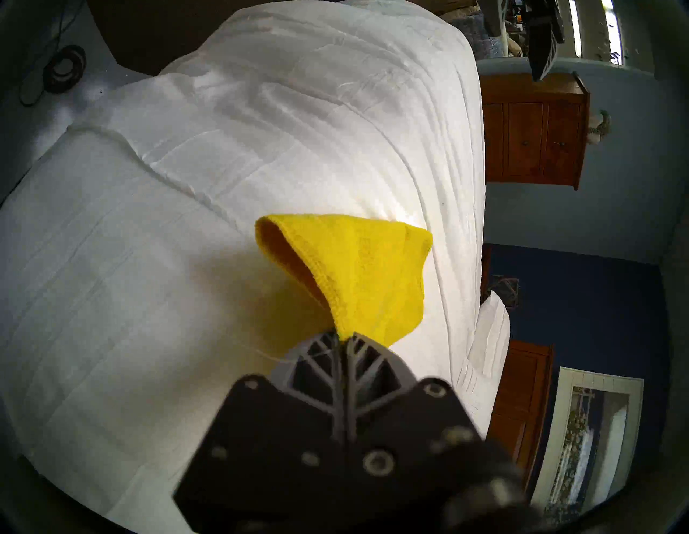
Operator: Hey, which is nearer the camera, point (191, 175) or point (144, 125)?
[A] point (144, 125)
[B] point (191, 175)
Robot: B
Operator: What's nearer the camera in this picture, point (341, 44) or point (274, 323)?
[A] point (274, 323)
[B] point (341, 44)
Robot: A
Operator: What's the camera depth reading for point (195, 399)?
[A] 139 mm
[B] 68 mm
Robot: A
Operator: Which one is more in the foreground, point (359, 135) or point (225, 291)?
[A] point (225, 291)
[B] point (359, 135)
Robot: A
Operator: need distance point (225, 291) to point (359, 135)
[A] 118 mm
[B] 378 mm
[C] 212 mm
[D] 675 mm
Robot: C
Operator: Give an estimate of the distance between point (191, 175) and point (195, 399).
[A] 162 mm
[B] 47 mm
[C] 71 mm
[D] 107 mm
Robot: A
